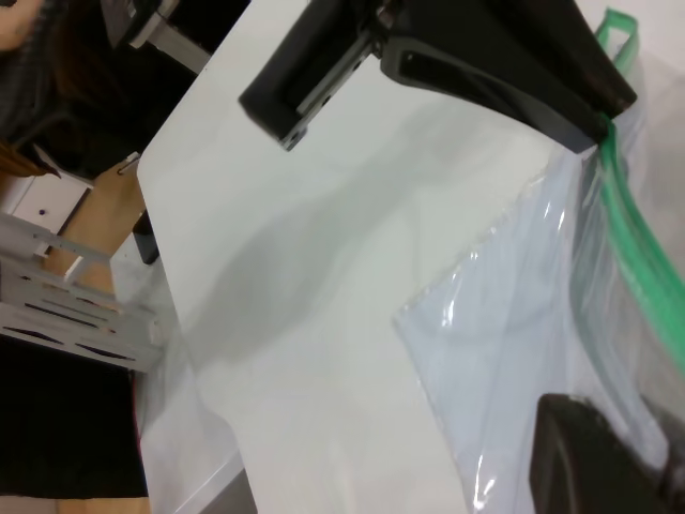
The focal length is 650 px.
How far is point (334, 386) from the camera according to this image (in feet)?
1.51

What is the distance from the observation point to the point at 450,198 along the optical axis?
447 mm

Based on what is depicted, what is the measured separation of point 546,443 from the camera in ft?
0.35

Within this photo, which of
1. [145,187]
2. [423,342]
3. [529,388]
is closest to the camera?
[529,388]

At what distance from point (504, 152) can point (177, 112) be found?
49.4cm

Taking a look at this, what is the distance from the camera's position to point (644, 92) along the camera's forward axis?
375mm

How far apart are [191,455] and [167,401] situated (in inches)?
5.14

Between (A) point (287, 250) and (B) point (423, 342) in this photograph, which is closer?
(B) point (423, 342)

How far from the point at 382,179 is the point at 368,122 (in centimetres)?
6.4

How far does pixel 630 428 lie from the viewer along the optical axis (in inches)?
4.82

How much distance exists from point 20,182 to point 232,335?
2.91 meters

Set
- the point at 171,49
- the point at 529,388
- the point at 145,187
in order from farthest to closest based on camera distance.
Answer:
the point at 171,49 > the point at 145,187 > the point at 529,388

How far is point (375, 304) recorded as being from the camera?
0.46 metres

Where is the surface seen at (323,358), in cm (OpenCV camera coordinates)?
(-1.0, 7.0, 47.8)

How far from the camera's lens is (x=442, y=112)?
18.93 inches

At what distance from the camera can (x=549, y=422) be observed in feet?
0.36

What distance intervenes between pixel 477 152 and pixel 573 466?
367 mm

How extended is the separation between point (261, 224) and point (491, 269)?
254 millimetres

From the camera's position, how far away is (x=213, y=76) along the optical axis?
2.508 ft

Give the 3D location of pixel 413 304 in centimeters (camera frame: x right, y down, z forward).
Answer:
(5.1, 2.8, 43.6)

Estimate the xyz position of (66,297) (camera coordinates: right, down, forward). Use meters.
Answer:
(-0.525, 0.067, 1.277)

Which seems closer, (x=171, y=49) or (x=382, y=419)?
(x=382, y=419)

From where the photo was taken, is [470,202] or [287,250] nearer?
[470,202]
